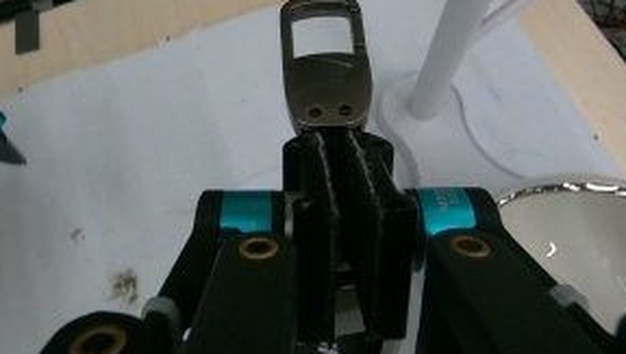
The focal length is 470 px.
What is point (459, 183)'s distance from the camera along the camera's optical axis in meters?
0.32

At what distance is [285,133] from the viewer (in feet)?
1.12

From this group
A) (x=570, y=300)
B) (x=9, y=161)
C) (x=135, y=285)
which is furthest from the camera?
(x=135, y=285)

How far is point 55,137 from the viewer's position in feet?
1.12

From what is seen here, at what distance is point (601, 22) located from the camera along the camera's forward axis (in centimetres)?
116.1

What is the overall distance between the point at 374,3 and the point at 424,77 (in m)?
0.12

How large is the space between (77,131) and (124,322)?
33.1 centimetres

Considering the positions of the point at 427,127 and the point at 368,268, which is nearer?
the point at 368,268

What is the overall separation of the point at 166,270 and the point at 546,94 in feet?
0.96

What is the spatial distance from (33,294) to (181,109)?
161mm

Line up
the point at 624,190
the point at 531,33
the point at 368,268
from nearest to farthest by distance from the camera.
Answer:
the point at 368,268, the point at 624,190, the point at 531,33

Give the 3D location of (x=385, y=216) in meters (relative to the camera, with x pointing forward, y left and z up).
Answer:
(0.080, -0.012, -0.006)

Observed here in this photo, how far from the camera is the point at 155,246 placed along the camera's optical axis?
0.31m

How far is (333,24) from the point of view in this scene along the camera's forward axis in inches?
14.68

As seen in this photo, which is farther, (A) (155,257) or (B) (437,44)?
(A) (155,257)

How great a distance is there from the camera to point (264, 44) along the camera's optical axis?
1.205ft

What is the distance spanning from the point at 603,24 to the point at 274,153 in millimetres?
1151

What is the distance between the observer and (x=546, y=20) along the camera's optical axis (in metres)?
0.39

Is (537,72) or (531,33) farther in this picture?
(531,33)

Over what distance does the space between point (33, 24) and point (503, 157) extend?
0.40m

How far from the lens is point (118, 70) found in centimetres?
36.1

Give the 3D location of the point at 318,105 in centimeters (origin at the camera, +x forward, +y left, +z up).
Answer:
(14.2, -0.1, 2.2)

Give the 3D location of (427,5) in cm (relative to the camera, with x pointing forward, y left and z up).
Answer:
(37.9, -9.1, 13.8)
